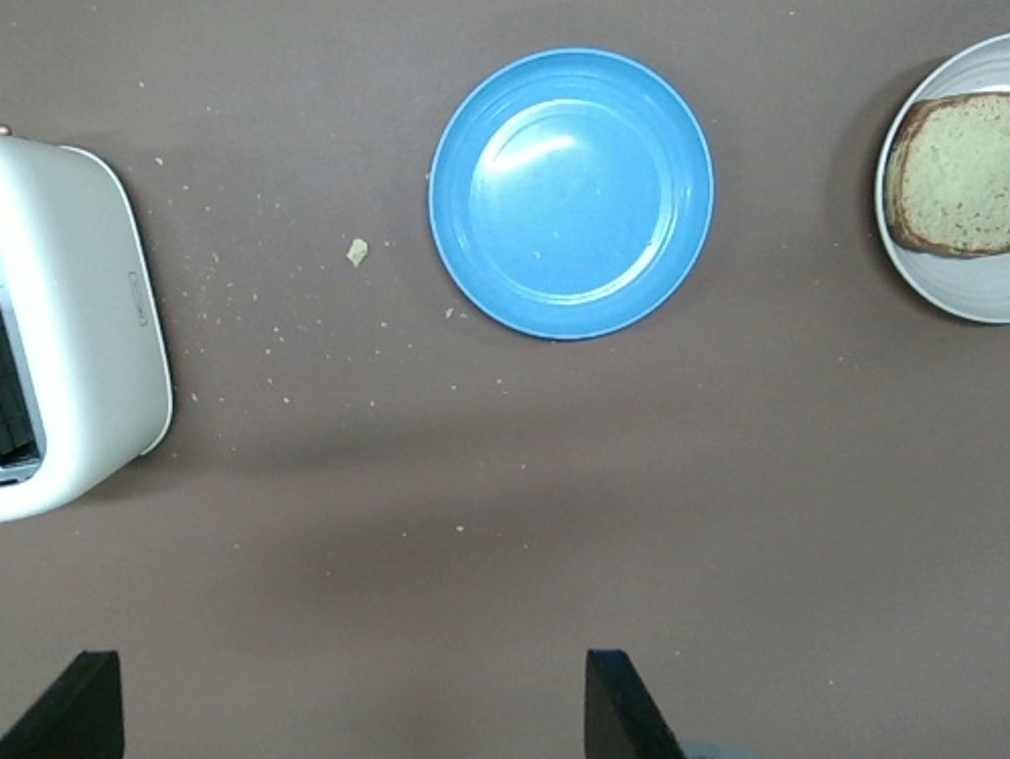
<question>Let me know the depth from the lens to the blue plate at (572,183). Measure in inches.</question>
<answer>22.2 inches or so.</answer>
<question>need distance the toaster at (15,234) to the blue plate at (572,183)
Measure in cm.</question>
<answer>Straight line: 36.4 centimetres.</answer>
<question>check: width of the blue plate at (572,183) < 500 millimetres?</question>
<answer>Yep</answer>
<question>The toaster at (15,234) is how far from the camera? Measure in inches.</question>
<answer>I'd estimate 16.7 inches.</answer>
